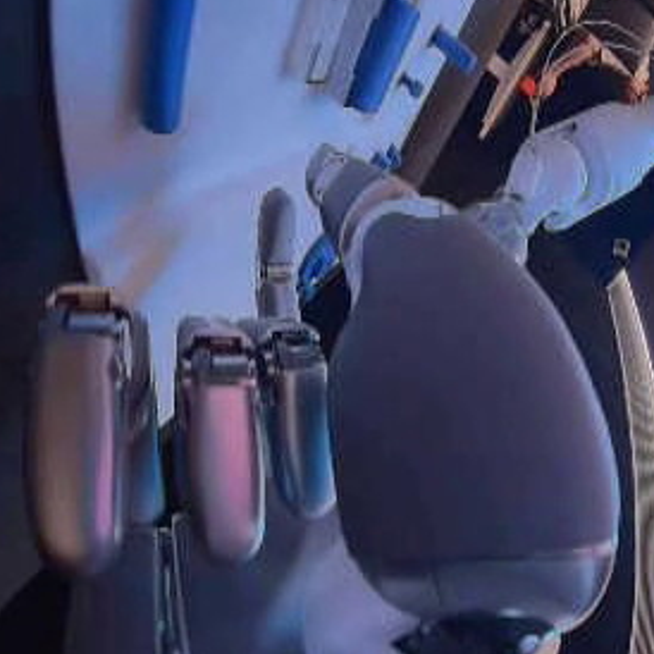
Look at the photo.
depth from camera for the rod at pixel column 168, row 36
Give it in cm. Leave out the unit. 7.2
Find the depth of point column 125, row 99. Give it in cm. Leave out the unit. 8.6
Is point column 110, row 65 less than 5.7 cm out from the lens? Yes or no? no
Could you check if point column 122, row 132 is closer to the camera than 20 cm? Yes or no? yes
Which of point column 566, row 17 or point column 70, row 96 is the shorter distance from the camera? point column 70, row 96
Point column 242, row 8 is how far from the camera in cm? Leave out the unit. 9.8
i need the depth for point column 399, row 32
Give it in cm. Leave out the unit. 14.4
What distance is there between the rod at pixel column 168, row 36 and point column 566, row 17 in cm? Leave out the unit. 161.0
